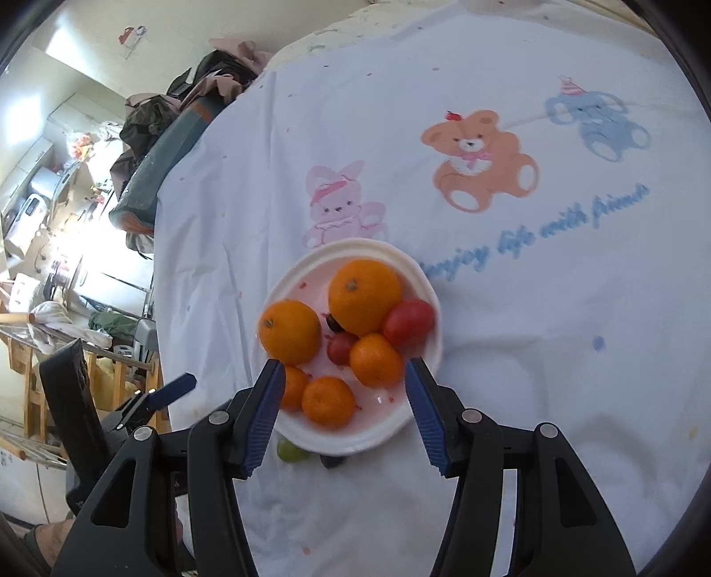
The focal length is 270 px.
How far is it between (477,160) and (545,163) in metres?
0.069

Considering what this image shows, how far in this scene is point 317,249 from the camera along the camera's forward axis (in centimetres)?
28.2

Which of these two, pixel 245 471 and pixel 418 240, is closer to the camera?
pixel 245 471

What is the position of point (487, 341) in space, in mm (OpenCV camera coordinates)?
(103, 33, 177)

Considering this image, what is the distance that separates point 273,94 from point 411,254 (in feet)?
1.721

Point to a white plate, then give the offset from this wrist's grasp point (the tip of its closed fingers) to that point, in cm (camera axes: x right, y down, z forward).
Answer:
(427, 293), offset (6.2, -3.8, 7.4)

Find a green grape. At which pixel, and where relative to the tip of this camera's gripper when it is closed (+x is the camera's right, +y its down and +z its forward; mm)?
(291, 452), offset (-50, 108, 90)

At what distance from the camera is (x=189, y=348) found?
0.359 metres

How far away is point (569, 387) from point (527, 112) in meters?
0.270

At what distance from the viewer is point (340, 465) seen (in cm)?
20.6

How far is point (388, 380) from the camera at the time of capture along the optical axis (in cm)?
19.5

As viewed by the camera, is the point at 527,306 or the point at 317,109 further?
the point at 317,109

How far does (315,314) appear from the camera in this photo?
259 mm

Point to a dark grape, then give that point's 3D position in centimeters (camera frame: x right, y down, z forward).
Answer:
[332,462], at (-1.0, 14.2, 20.3)

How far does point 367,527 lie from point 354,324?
17.9 centimetres

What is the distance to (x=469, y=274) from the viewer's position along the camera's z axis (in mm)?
201

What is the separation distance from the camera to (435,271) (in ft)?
0.722

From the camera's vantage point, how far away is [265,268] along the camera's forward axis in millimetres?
336

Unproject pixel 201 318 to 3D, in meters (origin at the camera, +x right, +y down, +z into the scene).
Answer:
(-0.213, 0.034, 0.368)

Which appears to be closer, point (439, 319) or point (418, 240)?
point (439, 319)
